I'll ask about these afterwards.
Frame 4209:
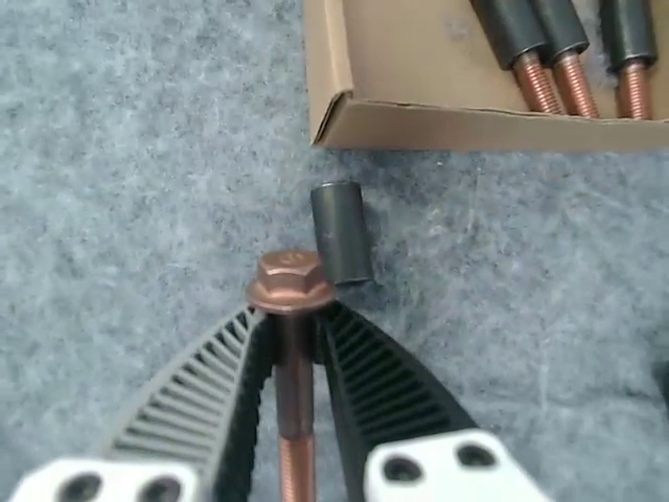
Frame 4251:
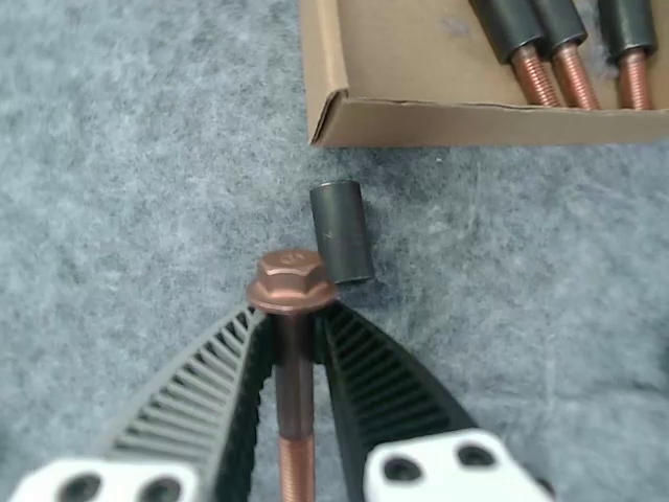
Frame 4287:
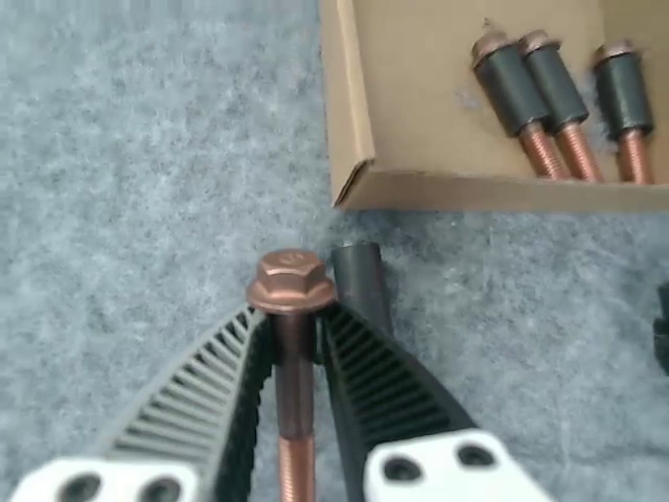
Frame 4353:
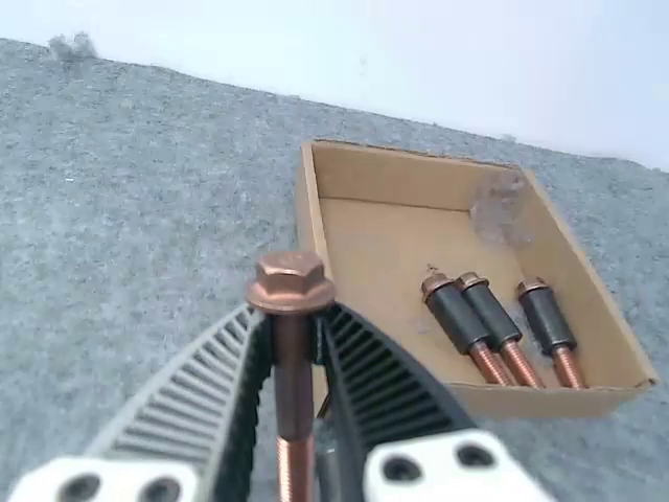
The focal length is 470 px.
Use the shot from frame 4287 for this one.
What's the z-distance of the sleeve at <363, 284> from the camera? Around 6.5 inches
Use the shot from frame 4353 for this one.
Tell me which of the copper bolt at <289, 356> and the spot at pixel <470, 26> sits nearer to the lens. The copper bolt at <289, 356>
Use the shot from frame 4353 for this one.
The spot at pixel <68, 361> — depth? Around 11.6 inches
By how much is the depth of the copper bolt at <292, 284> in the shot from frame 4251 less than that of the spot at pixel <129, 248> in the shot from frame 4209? 2.3 inches
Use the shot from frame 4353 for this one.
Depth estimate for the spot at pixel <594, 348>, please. Around 13.7 inches
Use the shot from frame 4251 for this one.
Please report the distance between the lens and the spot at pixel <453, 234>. Around 6.9 inches
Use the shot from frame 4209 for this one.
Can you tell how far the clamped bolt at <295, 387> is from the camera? Around 5.0 inches
